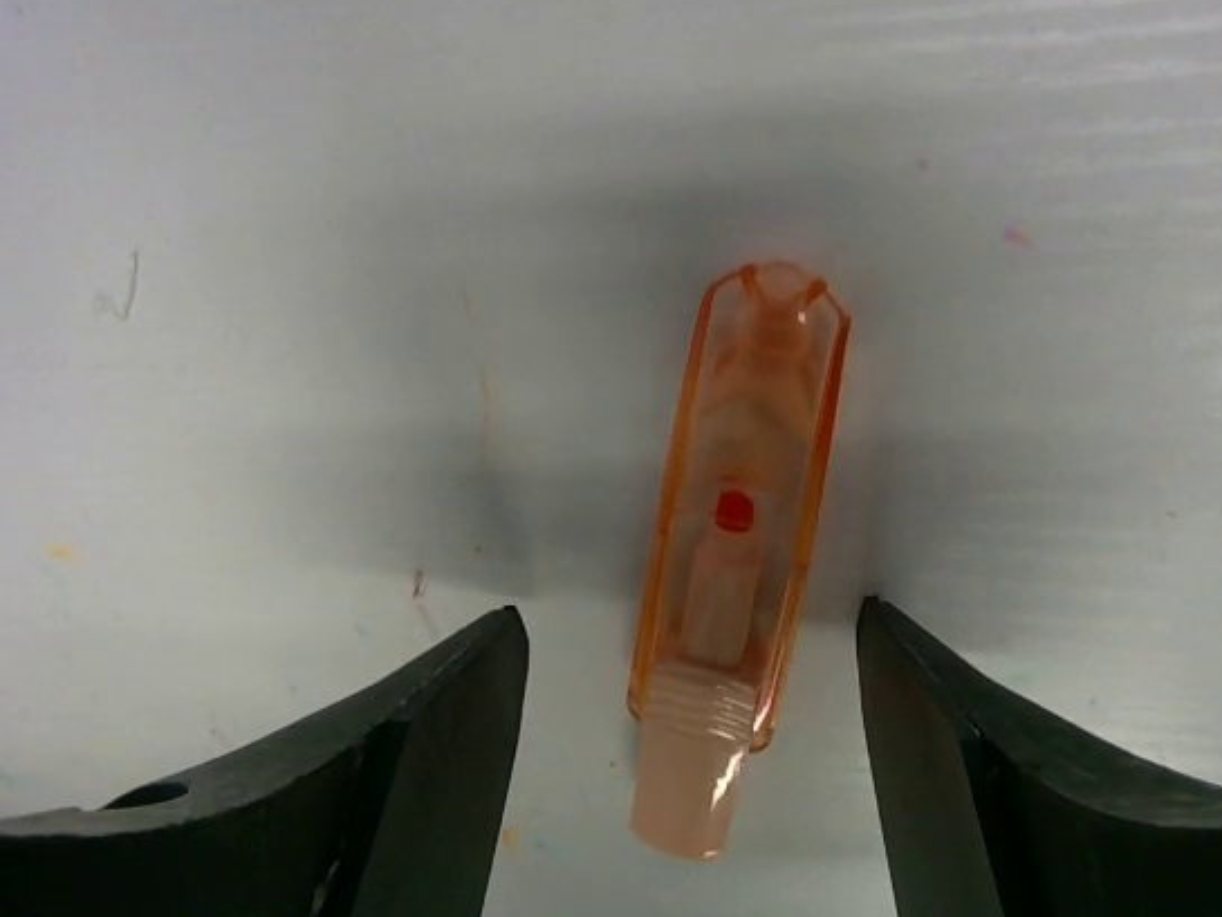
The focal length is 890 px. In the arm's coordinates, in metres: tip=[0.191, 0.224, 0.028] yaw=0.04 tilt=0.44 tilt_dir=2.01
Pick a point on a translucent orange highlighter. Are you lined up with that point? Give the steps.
Translucent orange highlighter: pixel (750, 449)
Going straight down, the gripper lands at: (691, 628)
Error right in the picture: about 0.010 m
Error up in the picture: about 0.033 m
Picture right, in the arm's axes = (cos(yaw), sin(yaw)) = (cos(0.04), sin(0.04)) = (0.999, 0.040)
Picture up, in the arm's axes = (-sin(yaw), cos(yaw)) = (-0.040, 0.999)
Move = error right * picture right + error up * picture up = 0.010 * (0.999, 0.040) + 0.033 * (-0.040, 0.999) = (0.009, 0.033) m
Target = tip + move = (0.191, 0.224) + (0.009, 0.033) = (0.200, 0.257) m
Length of the move = sqrt(0.009^2 + 0.033^2) = 0.034 m
Lined up (within 0.02 m)? 0.034 >= 0.02, so no
